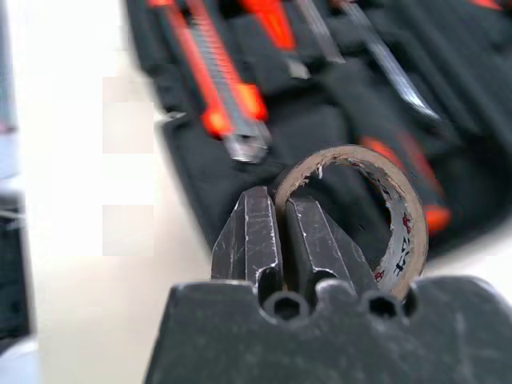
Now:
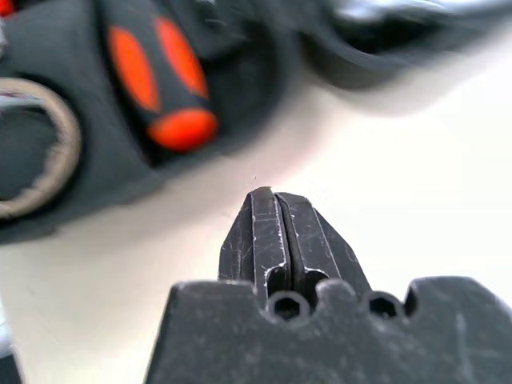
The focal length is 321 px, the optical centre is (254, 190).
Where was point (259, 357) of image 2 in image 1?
on the gripper
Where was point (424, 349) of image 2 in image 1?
on the gripper
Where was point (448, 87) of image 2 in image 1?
hidden
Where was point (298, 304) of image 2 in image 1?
on the gripper
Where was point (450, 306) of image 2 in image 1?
on the gripper
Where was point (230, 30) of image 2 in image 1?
hidden
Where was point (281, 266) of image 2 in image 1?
on the gripper
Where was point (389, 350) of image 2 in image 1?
on the gripper
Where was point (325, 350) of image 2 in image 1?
on the gripper
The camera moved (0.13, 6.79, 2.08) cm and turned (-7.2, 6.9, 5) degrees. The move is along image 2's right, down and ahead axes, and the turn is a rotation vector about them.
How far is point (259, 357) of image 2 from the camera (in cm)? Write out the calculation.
Match in image 1: it moves with the camera, so can't triangulate
Depth ~ 4.2 cm
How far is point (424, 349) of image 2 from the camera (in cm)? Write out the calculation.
Match in image 1: it moves with the camera, so can't triangulate
Depth ~ 4.3 cm
